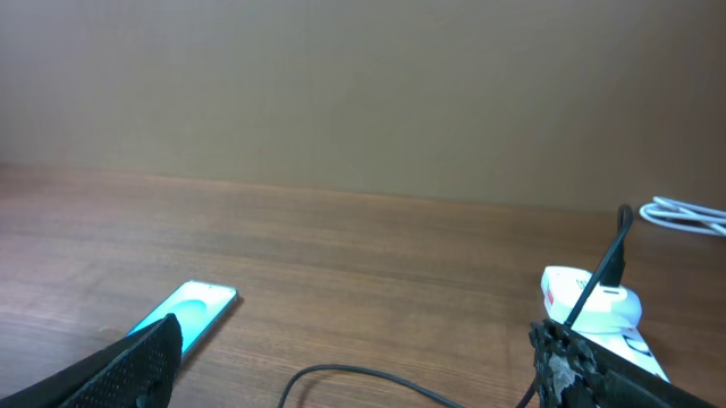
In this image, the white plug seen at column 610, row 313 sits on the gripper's right.
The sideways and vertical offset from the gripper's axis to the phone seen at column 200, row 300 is 6.5 inches to the left and 6.9 inches down.
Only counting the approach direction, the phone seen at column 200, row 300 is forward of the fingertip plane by 8.9 inches.
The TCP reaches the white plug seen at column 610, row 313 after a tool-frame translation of 8.2 inches to the right, 5.4 inches down and 6.6 inches forward.
